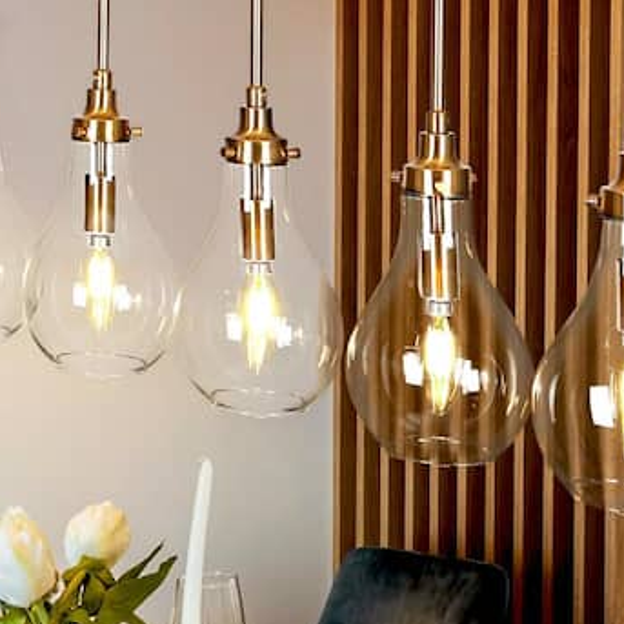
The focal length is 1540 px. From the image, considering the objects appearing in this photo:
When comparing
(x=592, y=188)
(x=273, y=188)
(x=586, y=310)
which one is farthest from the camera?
(x=592, y=188)

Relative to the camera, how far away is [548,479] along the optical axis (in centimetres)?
273

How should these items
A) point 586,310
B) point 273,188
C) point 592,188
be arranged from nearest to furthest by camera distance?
point 586,310 < point 273,188 < point 592,188

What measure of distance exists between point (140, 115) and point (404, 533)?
975mm

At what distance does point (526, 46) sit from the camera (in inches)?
108

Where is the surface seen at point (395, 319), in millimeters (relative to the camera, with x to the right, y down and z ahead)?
(78, 7, 1428)

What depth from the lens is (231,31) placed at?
2979 mm

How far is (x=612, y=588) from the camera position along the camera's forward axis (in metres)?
2.59

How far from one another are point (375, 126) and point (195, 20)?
1.43ft

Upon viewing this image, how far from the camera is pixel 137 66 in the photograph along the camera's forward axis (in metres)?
2.84

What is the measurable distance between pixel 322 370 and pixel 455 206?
0.26m

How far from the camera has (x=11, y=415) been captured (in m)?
2.68

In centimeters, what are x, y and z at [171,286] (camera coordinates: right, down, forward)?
(-16, -3, 175)

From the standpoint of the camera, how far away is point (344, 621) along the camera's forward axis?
8.71 ft

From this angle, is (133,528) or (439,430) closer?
(439,430)

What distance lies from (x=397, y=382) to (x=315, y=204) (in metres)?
1.77

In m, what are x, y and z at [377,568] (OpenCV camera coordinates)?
(0.11, 0.44, 2.66)

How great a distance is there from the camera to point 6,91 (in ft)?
8.68

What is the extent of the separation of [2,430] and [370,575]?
686 mm

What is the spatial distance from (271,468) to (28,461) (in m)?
0.57

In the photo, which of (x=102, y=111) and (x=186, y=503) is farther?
(x=186, y=503)

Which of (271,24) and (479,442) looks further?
(271,24)

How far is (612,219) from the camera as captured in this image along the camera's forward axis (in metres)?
1.33
